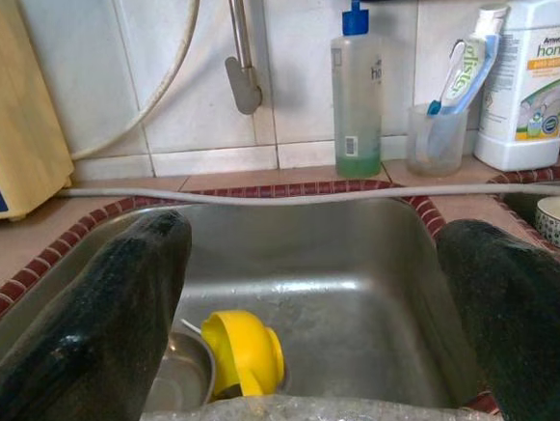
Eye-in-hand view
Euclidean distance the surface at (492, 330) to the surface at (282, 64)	48.5cm
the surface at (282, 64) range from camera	50.8cm
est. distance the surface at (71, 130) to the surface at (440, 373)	56.4cm
